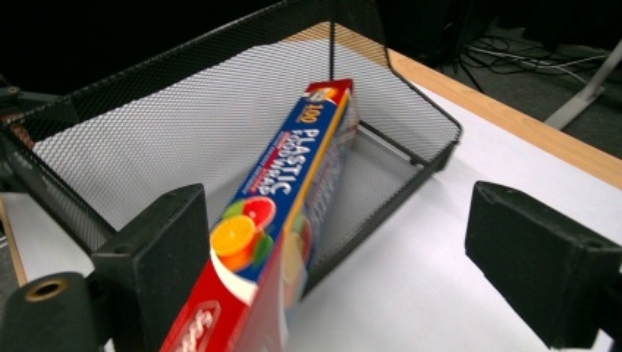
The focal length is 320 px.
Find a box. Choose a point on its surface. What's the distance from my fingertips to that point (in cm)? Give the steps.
Where the fingertips would meet: at (335, 200), depth ≈ 11.2 cm
Box: at (233, 317), depth ≈ 15.5 cm
Forward = object depth − fingertip depth = 15.5 − 11.2 = 4.3 cm
Right of the fingertips ≈ -4.6 cm
Down from the fingertips ≈ 6.0 cm
Straight-line distance = √(forward² + right² + down²) = √(4.3² + (-4.6)² + 6.0²) = 8.7 cm
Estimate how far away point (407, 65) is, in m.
0.516
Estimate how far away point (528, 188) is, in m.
0.341
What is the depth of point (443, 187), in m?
0.345
